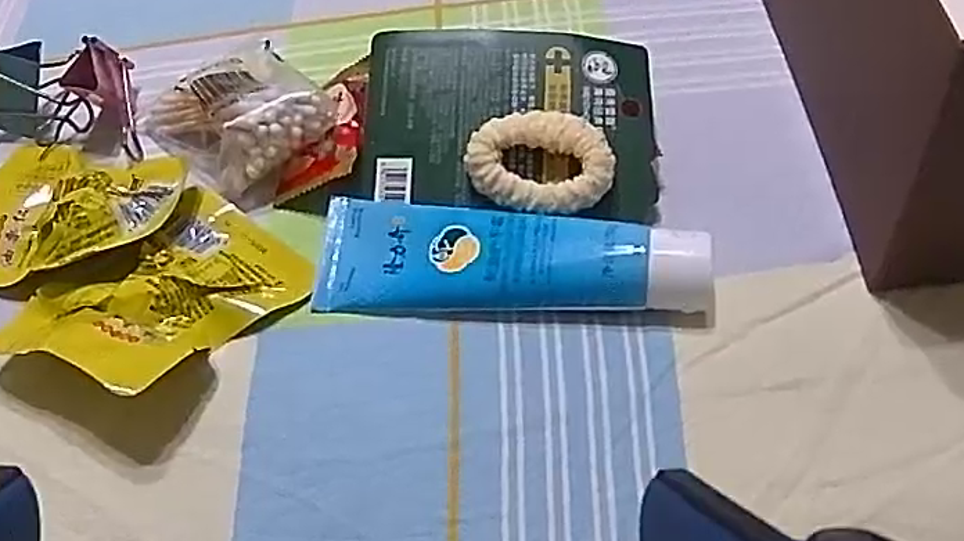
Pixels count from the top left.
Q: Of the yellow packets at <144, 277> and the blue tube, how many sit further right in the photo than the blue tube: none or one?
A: None.
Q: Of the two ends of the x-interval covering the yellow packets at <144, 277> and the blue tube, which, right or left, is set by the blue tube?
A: Right.
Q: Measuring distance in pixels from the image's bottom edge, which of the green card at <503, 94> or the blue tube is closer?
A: The blue tube.
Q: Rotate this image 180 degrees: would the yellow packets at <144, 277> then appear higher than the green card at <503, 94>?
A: Yes.
